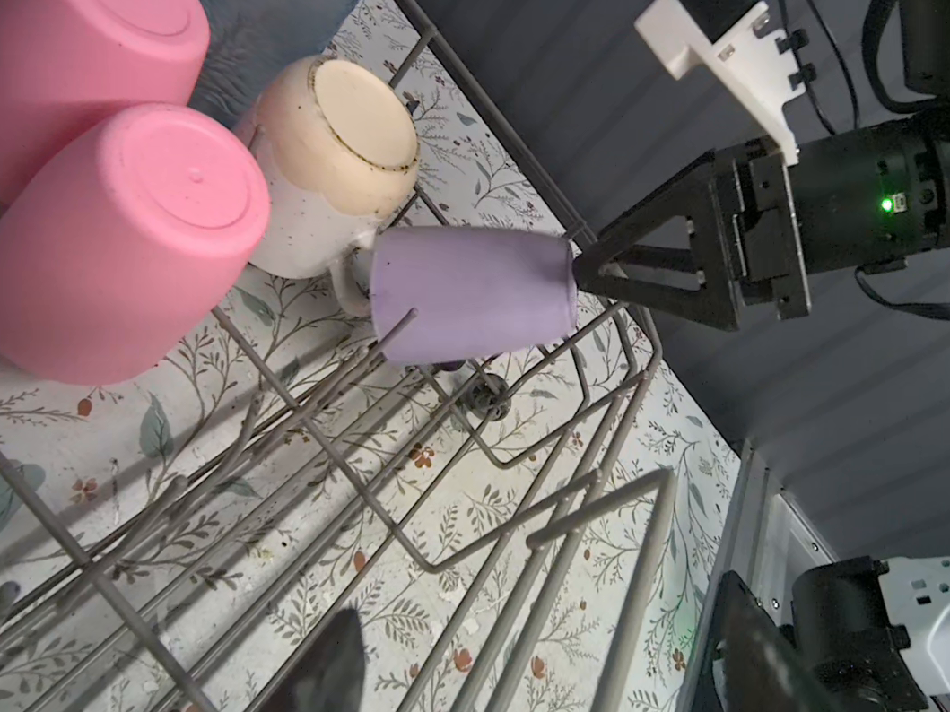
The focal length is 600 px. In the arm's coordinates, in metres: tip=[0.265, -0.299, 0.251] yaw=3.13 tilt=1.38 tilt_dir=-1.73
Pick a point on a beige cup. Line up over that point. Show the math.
Beige cup: at (330, 134)
Going straight down, the gripper lands: below the picture
Gap right in the picture ≈ -0.056 m
Gap up in the picture ≈ 0.233 m
Picture right, in the arm's axes = (cos(yaw), sin(yaw)) = (cos(3.13), sin(3.13)) = (-1.000, 0.012)
Picture up, in the arm's axes = (-sin(yaw), cos(yaw)) = (-0.012, -1.000)
Move = gap right · picture right + gap up · picture up = -0.056 · (-1.000, 0.012) + 0.233 · (-0.012, -1.000) = (0.053, -0.234) m
Goal = tip + move = (0.265, -0.299) + (0.053, -0.234) = (0.318, -0.533) m
Distance to move = √(0.053² + (-0.234)²) = 0.240 m
Already lined up (within 0.02 m)? 0.240 ≥ 0.02, so no
